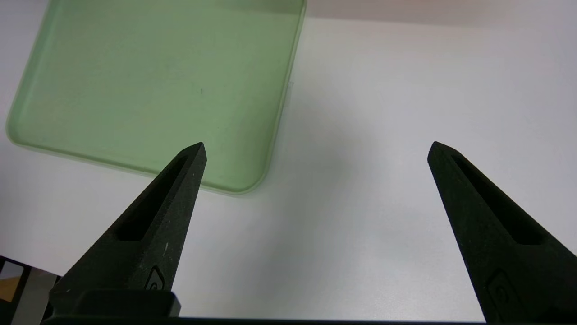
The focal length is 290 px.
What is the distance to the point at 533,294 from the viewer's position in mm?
63

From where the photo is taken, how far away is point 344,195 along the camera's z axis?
0.999ft

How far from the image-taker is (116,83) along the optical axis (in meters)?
0.386

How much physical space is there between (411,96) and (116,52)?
0.384m

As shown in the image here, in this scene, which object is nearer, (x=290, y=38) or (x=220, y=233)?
(x=220, y=233)

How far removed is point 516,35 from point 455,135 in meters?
0.125

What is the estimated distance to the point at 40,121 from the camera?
1.311 feet

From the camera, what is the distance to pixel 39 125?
0.399 metres

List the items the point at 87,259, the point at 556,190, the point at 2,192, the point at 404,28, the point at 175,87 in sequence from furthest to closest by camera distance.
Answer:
the point at 2,192, the point at 175,87, the point at 404,28, the point at 556,190, the point at 87,259

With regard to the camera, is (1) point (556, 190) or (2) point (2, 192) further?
(2) point (2, 192)

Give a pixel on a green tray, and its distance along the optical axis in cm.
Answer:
(148, 81), 37.7 cm

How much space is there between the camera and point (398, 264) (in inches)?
11.11

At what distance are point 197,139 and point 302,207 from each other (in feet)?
0.492

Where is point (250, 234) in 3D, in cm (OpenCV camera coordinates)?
(-4.4, 7.5, 31.6)

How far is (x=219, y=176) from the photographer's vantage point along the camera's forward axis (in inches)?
13.17

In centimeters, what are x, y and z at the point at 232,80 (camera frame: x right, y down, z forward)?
(-7.0, -10.1, 35.4)

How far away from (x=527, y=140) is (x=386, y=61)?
0.158 meters

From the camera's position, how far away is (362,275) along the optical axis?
28.7 cm
